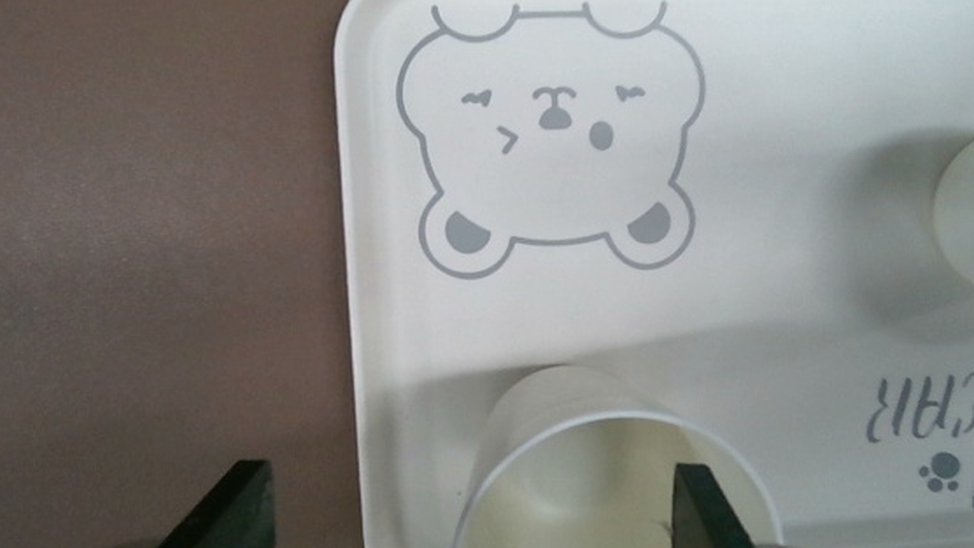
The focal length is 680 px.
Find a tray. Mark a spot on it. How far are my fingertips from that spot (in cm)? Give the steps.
Where the fingertips would meet: pixel (472, 500), depth ≈ 16.4 cm
Tray: pixel (652, 167), depth ≈ 23.2 cm
Forward = object depth - fingertip depth = 23.2 - 16.4 = 6.8 cm
Right of the fingertips ≈ 5.7 cm
Down from the fingertips ≈ -8.8 cm
Total distance = √(forward² + right² + down²) = √(6.8² + 5.7² + (-8.8)²) = 12.5 cm
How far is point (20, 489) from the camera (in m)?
0.225
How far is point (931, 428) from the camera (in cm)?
24.7
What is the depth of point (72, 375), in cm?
22.4
